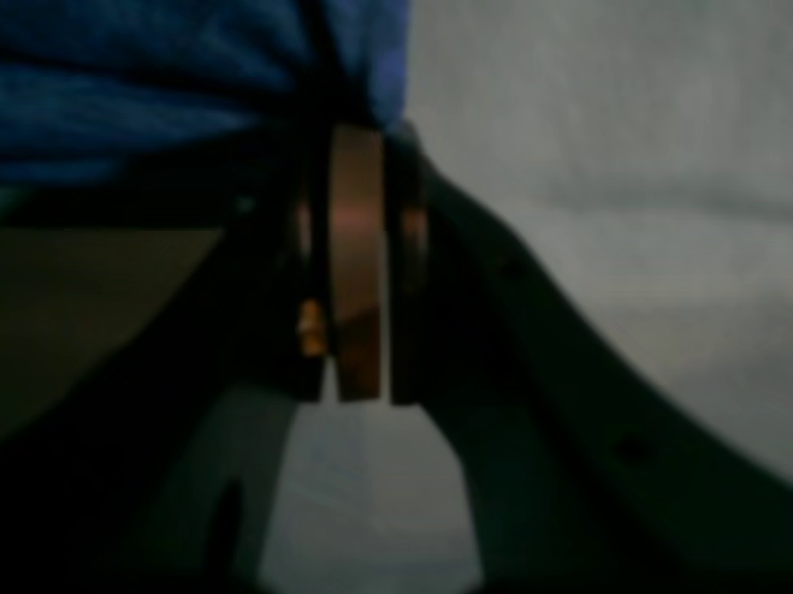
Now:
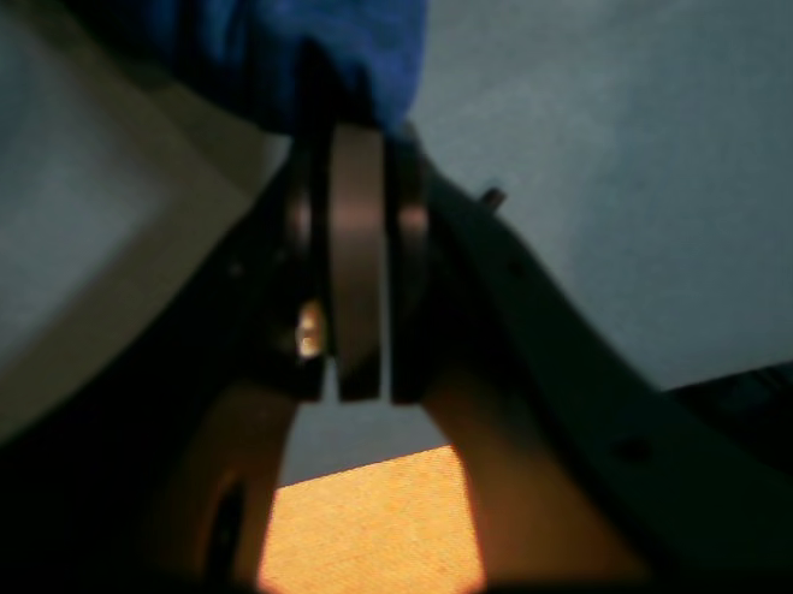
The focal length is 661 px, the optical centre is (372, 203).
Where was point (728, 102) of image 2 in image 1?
out of view
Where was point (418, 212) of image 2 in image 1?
on the gripper
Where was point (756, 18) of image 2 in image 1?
out of view
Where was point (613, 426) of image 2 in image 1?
on the gripper
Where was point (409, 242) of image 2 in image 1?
on the gripper
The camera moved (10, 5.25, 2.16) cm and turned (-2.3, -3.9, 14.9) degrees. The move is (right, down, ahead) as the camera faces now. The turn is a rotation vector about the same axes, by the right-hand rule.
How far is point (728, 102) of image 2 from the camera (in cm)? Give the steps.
Match in image 1: out of view, so can't triangulate
Depth ~ 18.1 cm
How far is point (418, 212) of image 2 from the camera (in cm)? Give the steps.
Match in image 1: it moves with the camera, so can't triangulate
Depth ~ 9.3 cm
